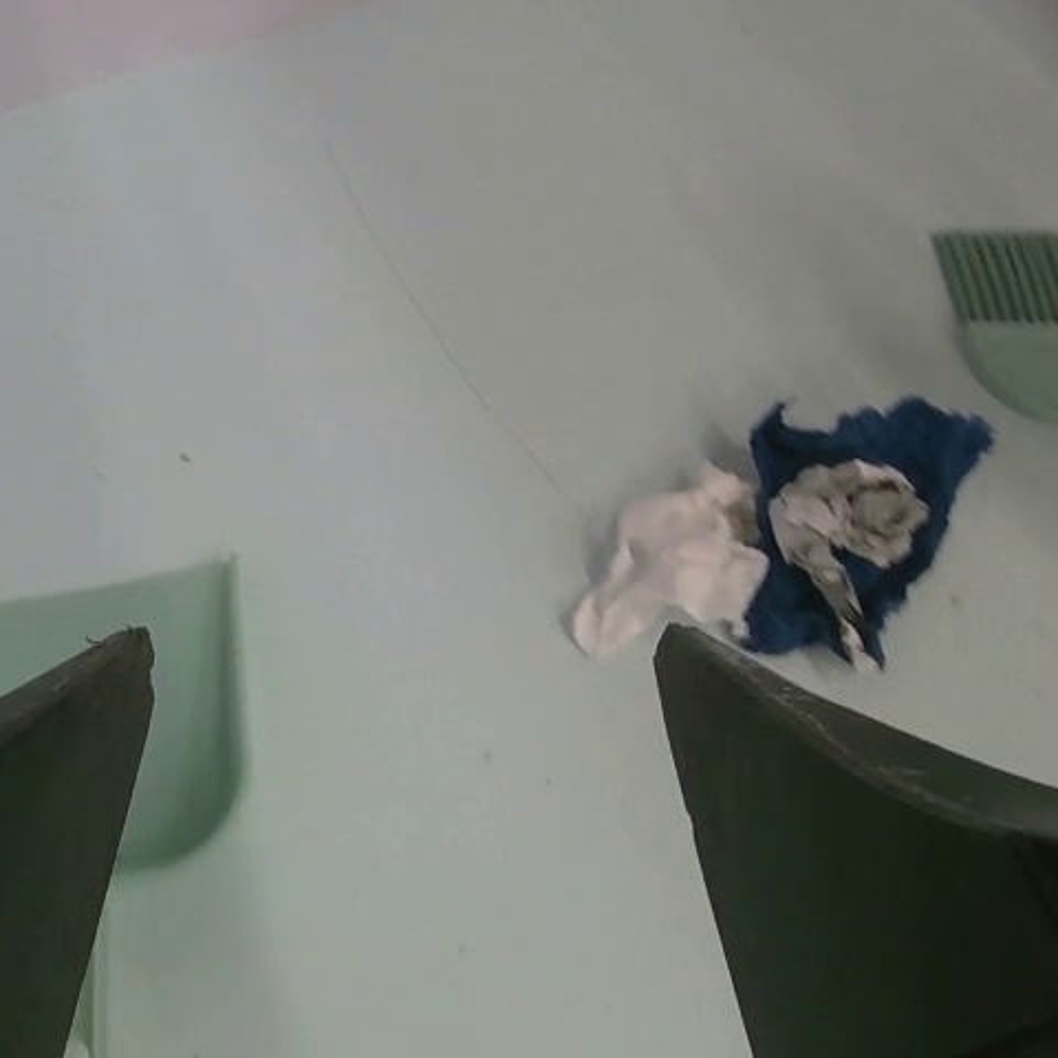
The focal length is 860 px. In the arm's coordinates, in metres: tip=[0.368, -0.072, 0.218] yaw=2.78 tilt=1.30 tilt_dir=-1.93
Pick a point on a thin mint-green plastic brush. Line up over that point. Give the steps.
Thin mint-green plastic brush: at (1030, 292)
Spot straight below the gripper: (413, 795)
Error right in the image ≈ 0.315 m
Error up in the image ≈ 0.243 m
Image right, in the arm's axes = (cos(yaw), sin(yaw)) = (cos(2.78), sin(2.78)) = (-0.935, 0.354)
Image up, in the arm's axes = (-sin(yaw), cos(yaw)) = (-0.354, -0.935)
Move = error right × image right + error up × image up = 0.315 × (-0.935, 0.354) + 0.243 × (-0.354, -0.935) = (-0.381, -0.116) m
Target = tip + move = (0.368, -0.072) + (-0.381, -0.116) = (-0.013, -0.188) m
Length of the move = √((-0.381)² + (-0.116)²) = 0.398 m
Lined up already (within 0.02 m)? 0.398 ≥ 0.02, so no
